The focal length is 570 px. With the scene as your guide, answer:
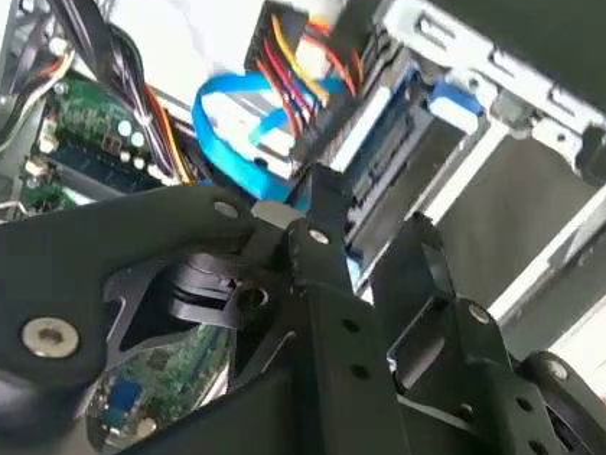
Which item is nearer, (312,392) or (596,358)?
(312,392)

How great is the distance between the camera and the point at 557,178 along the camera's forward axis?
9.63 inches

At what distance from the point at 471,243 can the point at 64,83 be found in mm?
255

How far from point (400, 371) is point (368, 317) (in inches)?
1.38

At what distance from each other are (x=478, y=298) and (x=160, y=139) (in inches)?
7.10

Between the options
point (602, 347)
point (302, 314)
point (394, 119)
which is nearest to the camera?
point (302, 314)

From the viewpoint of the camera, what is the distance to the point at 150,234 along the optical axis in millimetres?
97

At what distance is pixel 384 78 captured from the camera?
0.685ft

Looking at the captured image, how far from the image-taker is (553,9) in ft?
0.504

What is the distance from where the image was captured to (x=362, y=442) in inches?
2.78

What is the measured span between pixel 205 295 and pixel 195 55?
270 mm

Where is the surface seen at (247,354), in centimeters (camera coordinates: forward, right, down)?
(11.1, -1.1, 2.5)

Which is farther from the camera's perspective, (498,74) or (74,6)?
(74,6)

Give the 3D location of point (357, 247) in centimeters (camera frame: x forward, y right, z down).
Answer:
(22.4, 2.1, 0.8)

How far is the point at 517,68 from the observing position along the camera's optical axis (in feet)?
0.549

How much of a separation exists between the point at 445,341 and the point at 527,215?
166mm

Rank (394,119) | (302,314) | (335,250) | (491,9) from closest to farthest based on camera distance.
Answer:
(302,314) < (335,250) < (491,9) < (394,119)

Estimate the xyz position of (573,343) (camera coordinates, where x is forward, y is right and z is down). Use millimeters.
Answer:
(433, 211, 90)

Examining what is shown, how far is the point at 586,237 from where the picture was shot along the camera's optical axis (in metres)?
0.193

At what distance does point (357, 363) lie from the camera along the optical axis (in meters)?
0.085

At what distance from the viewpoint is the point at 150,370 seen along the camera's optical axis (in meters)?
0.464

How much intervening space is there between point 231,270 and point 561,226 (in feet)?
0.472

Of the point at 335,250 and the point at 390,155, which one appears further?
the point at 390,155
